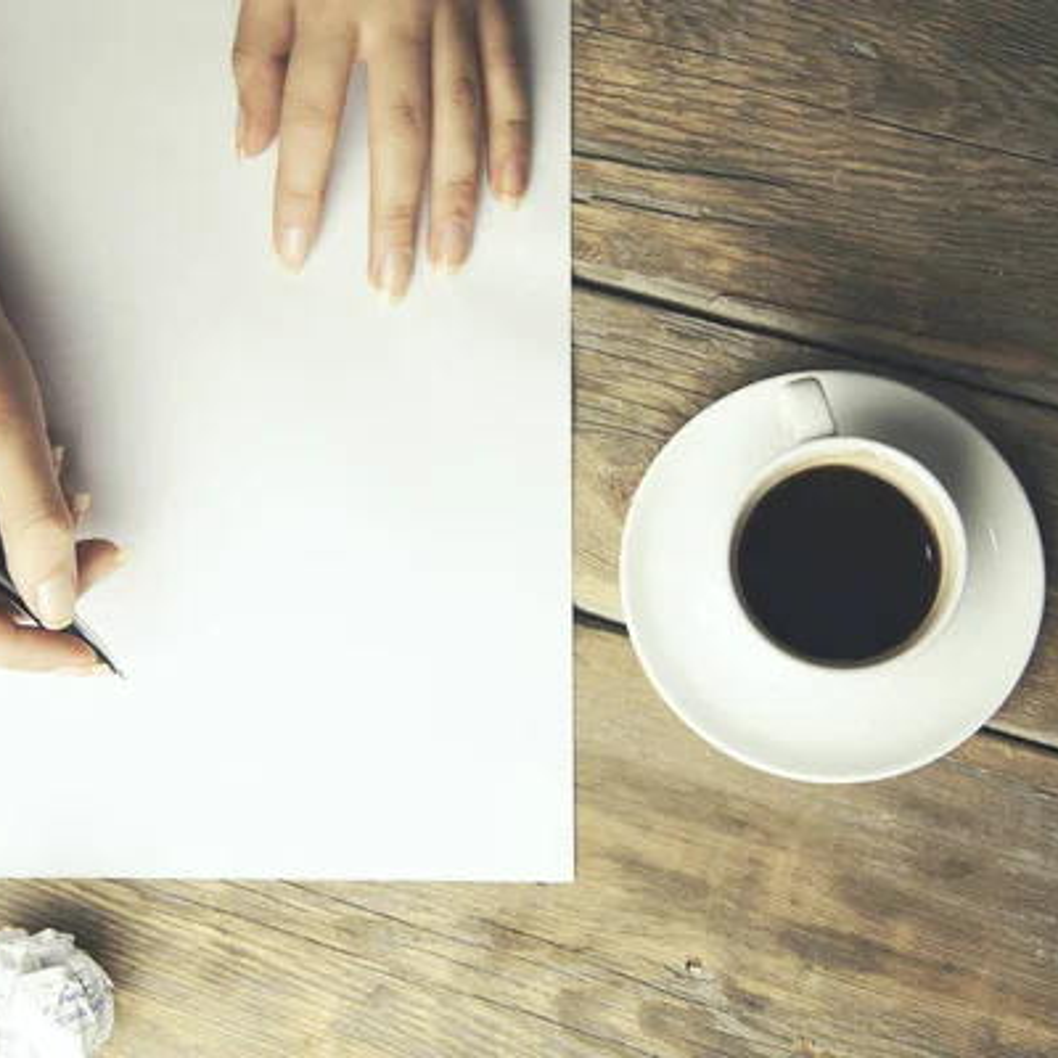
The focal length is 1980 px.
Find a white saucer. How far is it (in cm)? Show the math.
Location: (792, 689)
Endpoints: (622, 556), (1035, 636)
Span in pixels = √((1035 − 622)² + (636 − 556)²) = 421 px
Physical span ≈ 13.7 cm
Distance from the camera = focal length × physical span / span in pixels = 1980 × 13.7 / 421 = 64.4 cm
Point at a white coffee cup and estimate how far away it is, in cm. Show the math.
Location: (871, 461)
Endpoints: (781, 390), (945, 628)
Span in pixels = √((945 − 781)² + (628 − 390)²) = 289 px
Physical span ≈ 8.9 cm
Distance from the camera = focal length × physical span / span in pixels = 1980 × 8.9 / 289 = 61.0 cm
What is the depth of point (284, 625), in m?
0.66
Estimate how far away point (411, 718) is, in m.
0.67
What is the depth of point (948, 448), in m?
0.65
